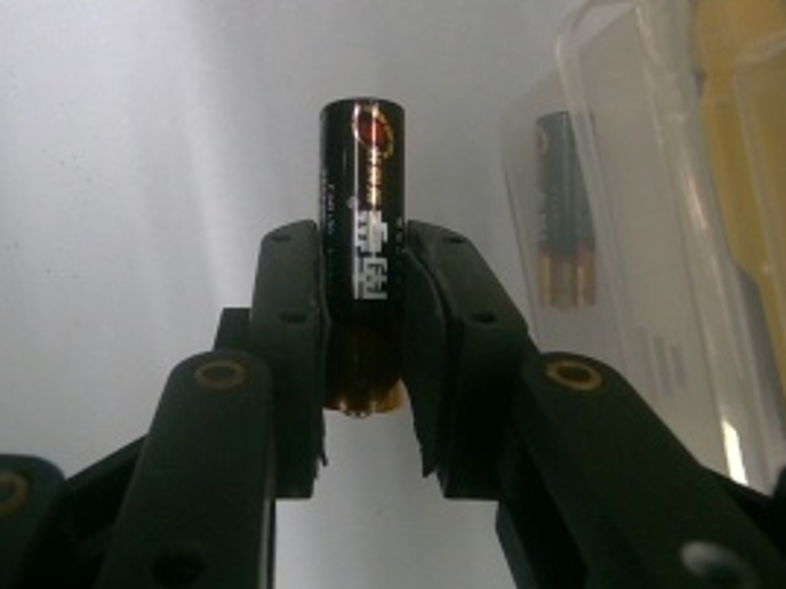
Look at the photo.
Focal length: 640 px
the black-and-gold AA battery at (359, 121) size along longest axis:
4.6 cm
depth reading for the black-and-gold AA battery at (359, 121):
9.4 cm
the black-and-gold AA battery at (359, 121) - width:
1.1 cm
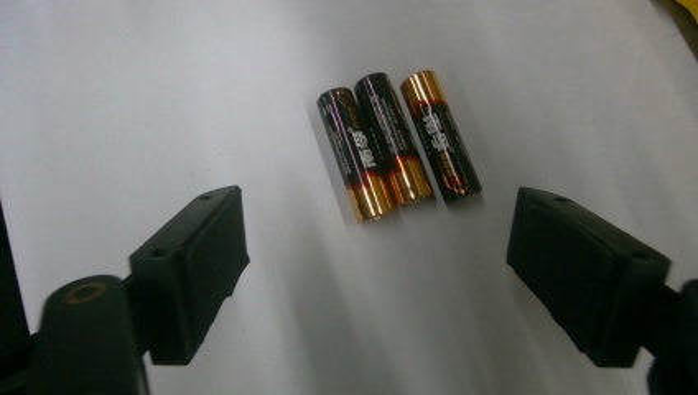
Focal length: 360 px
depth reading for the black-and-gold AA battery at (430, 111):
12.9 cm
